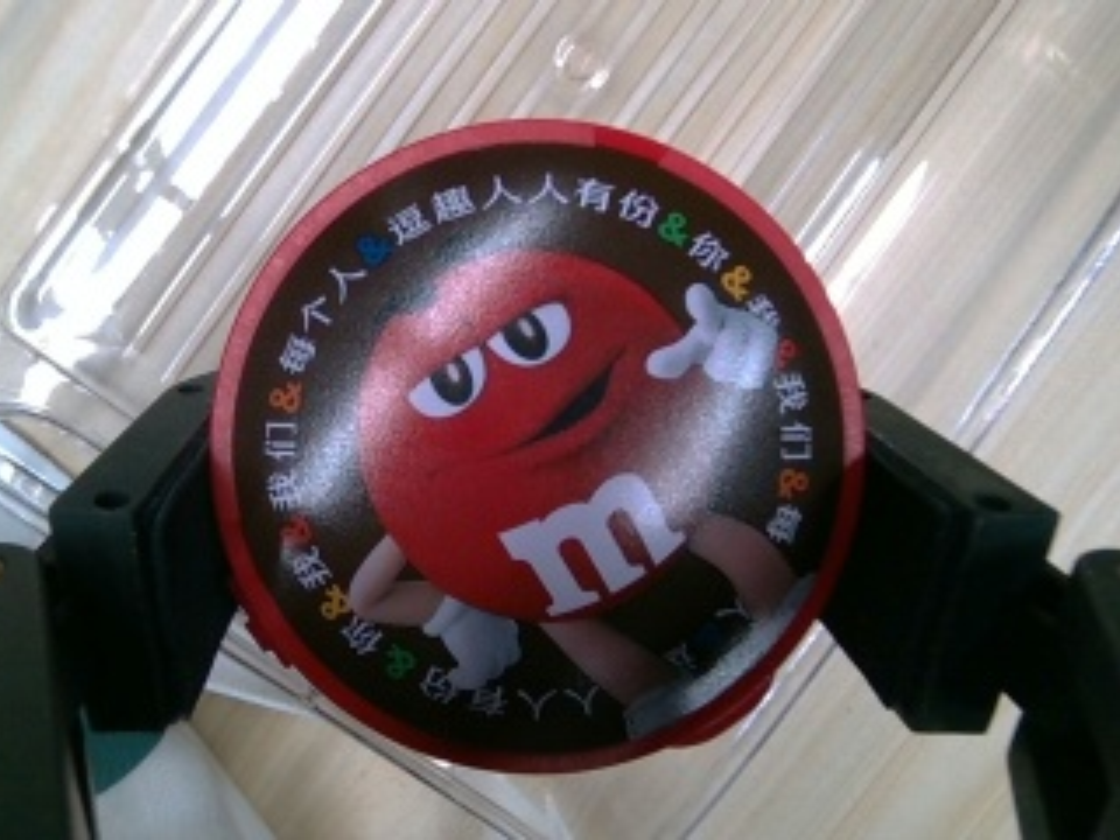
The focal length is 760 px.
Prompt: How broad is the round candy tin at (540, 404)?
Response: about 0.064 metres

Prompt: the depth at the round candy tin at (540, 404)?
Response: about 0.073 metres

